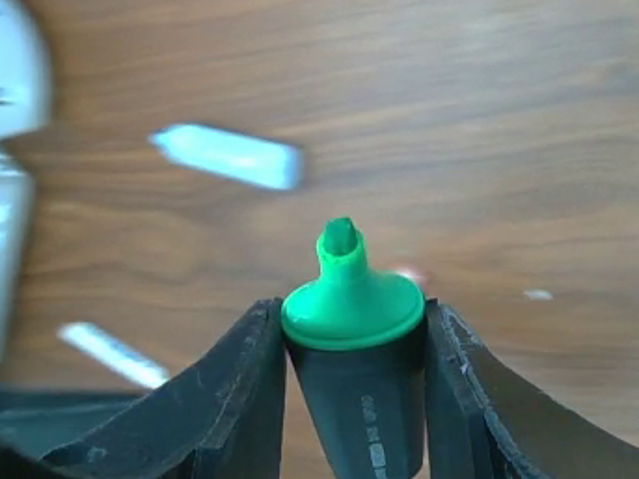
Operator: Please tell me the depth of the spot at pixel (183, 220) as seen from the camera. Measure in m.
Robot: It's about 0.449 m away.
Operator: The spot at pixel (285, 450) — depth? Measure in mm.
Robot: Close to 106 mm.
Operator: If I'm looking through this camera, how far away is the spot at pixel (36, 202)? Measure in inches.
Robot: Its depth is about 21.5 in.
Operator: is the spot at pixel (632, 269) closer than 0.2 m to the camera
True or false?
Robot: false
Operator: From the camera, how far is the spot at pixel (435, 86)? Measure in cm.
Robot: The camera is 32.8 cm from the spot at pixel (435, 86).
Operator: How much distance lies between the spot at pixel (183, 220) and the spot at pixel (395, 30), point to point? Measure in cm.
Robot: The distance is about 18.3 cm.
